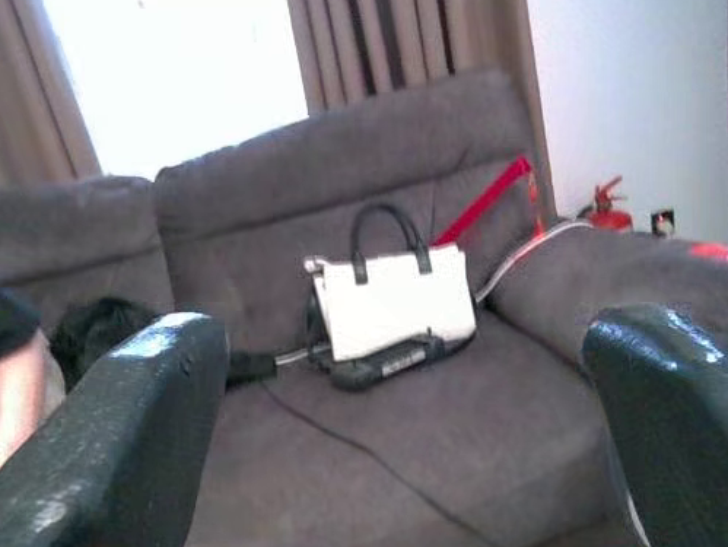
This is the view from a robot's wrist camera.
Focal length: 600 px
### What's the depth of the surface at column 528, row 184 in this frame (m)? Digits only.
1.27

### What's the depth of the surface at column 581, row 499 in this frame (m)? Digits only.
0.87

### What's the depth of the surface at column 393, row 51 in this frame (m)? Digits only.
1.57

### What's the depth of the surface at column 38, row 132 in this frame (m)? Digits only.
1.48

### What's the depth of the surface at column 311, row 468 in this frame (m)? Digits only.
0.87

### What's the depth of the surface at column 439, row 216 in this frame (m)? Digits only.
1.29

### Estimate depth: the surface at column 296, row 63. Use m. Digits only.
1.58

